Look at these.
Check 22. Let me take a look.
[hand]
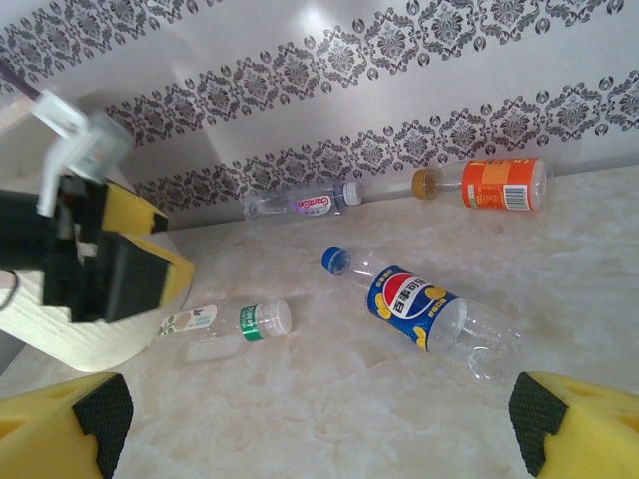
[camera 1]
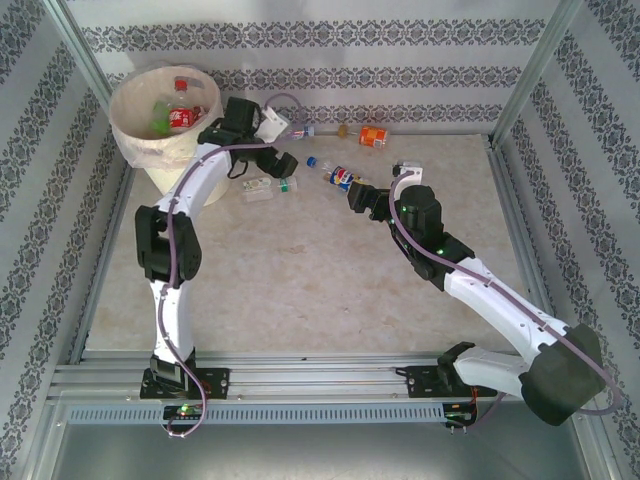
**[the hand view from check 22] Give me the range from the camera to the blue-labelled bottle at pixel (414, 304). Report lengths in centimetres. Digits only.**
35.4

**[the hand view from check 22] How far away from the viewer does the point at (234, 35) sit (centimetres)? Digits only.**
46.6

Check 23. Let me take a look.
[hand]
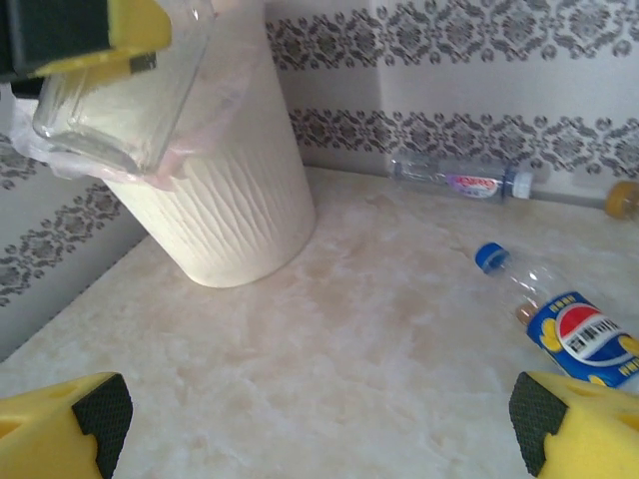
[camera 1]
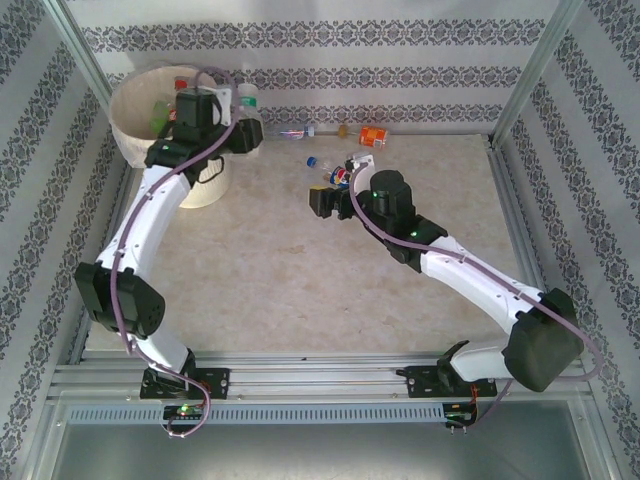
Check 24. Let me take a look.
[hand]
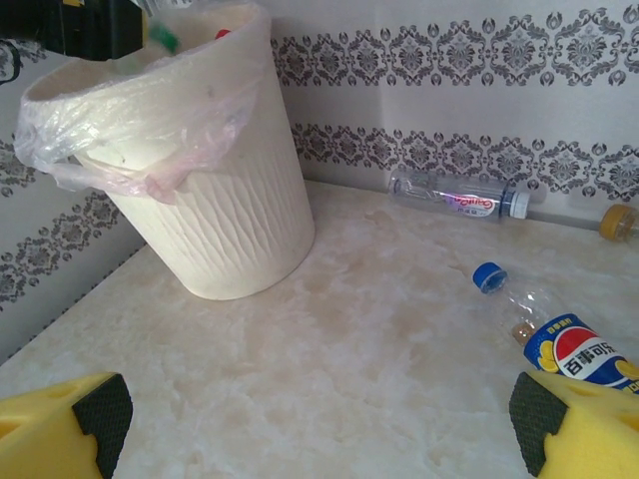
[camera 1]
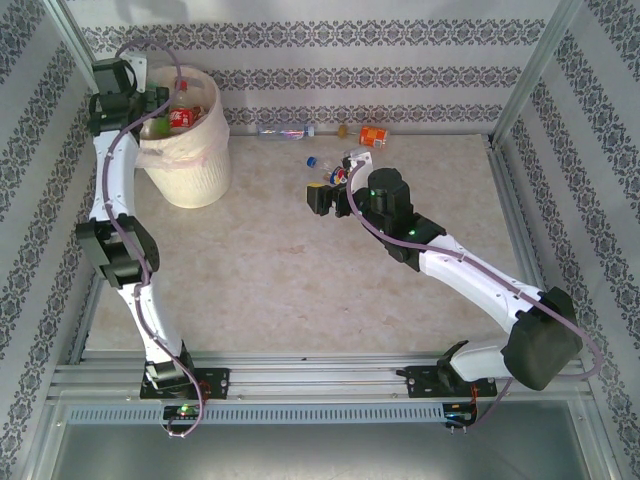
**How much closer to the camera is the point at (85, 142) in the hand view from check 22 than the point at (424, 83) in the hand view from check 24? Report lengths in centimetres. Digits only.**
23.5

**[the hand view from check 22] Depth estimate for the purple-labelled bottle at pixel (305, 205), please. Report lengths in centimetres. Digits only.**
56.6

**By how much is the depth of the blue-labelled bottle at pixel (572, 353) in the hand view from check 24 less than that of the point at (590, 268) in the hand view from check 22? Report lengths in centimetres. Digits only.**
7.0

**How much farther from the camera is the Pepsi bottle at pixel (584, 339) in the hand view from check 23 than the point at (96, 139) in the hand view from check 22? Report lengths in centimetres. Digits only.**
4.6

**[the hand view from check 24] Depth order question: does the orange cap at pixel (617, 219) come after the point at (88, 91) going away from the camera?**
Yep.

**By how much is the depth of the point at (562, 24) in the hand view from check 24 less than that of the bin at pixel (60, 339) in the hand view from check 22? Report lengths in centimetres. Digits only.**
10.4

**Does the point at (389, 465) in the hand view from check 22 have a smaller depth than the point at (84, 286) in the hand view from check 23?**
Yep.

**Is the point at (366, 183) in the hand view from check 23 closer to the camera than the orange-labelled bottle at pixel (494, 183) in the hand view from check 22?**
Nope.

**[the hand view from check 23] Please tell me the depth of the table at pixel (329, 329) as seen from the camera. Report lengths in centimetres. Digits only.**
44.0

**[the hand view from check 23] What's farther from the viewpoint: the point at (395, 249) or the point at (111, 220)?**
point at (111, 220)

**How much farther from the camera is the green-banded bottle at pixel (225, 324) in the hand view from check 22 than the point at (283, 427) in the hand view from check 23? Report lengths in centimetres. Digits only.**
6.7

